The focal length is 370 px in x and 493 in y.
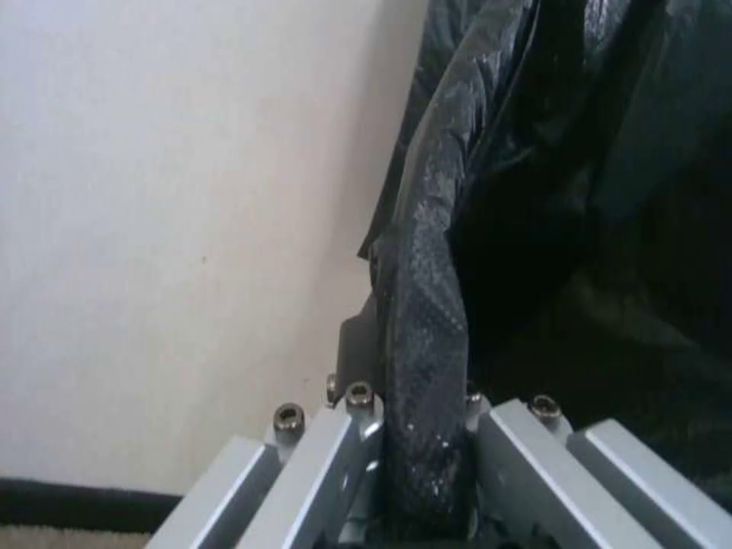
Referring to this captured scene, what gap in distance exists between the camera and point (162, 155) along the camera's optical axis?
1.078 ft

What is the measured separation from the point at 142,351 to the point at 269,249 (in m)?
0.169

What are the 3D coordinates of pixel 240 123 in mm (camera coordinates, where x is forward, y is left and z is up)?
(329, 111, 105)

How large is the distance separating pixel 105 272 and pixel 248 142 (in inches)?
6.92

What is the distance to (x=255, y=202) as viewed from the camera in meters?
0.362

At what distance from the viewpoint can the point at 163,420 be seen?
44.9 cm

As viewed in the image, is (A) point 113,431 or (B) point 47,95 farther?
(A) point 113,431

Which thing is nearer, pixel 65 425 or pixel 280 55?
pixel 280 55

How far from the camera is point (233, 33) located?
0.297 metres

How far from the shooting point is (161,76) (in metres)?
0.302

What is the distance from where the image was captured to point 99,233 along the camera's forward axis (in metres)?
0.345

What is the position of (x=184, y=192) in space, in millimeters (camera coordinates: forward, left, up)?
(345, 169, 62)

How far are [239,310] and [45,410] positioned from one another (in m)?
0.236

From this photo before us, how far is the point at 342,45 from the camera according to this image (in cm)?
31.5

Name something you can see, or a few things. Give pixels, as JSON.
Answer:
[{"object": "trash bag", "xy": [427, 305]}]

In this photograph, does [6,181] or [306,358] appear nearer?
[6,181]

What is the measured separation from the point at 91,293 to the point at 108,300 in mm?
16

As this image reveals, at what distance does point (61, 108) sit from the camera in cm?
29.7
